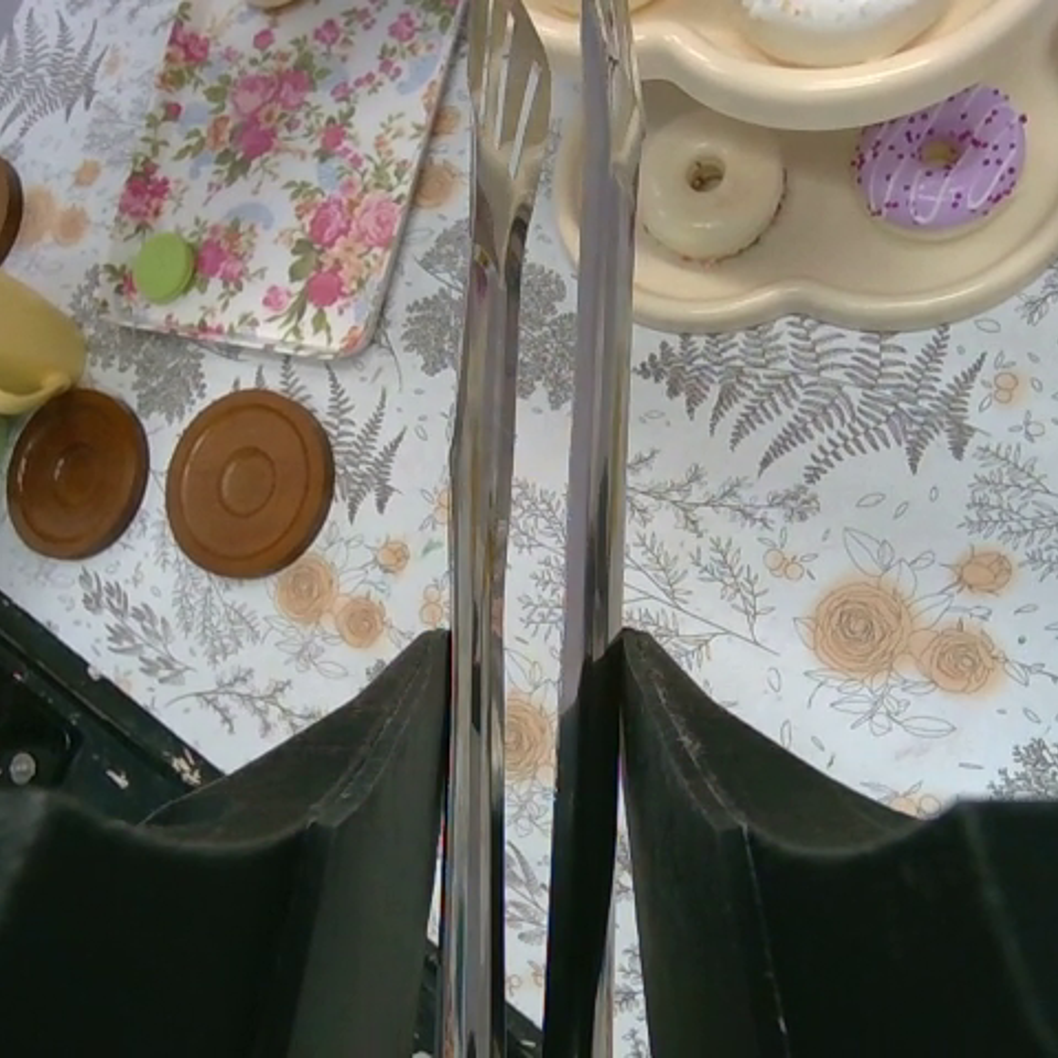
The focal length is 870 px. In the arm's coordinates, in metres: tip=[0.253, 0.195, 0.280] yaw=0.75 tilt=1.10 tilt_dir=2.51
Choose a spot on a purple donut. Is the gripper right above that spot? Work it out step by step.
Purple donut: at (935, 170)
Where the gripper would land: (746, 685)
Gap right in the picture ≈ 0.094 m
Gap up in the picture ≈ 0.211 m
Picture right, in the arm's axes = (cos(yaw), sin(yaw)) = (cos(0.75), sin(0.75)) = (0.732, 0.682)
Picture up, in the arm's axes = (-sin(yaw), cos(yaw)) = (-0.682, 0.732)
Move = gap right × picture right + gap up × picture up = 0.094 × (0.732, 0.682) + 0.211 × (-0.682, 0.732) = (-0.075, 0.219) m
New position = tip + move = (0.253, 0.195) + (-0.075, 0.219) = (0.178, 0.414) m
Length of the move = √((-0.075)² + 0.219²) = 0.231 m
Lined up (within 0.02 m)? 0.231 ≥ 0.02, so no
